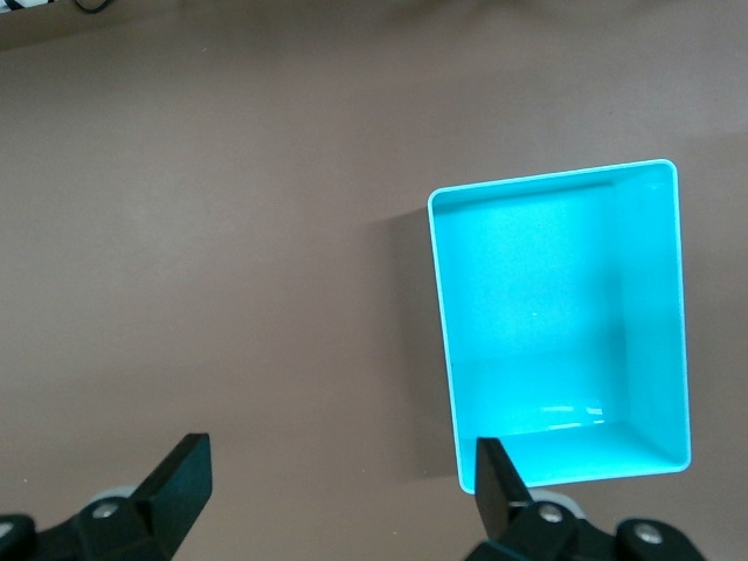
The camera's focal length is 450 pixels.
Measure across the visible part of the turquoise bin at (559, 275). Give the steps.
Physical span ~ 25.2 cm
Edges: (445, 340), (683, 314)
Span in pixels = sqrt((683 - 445)**2 + (340 - 314)**2) = 239 px
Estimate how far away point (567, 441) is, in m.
0.544
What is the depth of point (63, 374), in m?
0.584
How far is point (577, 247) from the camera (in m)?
0.545
